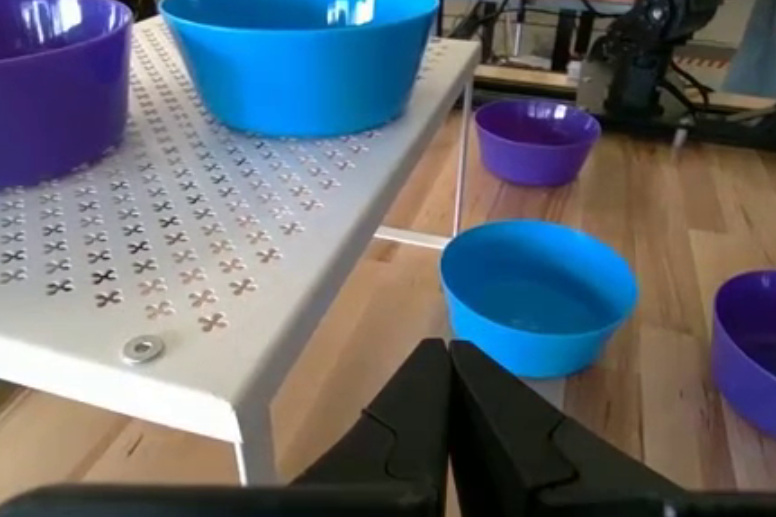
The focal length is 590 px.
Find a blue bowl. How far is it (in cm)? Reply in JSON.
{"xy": [299, 42], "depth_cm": 21.6}
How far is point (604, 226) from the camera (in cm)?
49.7
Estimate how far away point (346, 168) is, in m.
0.237
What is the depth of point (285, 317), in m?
0.162
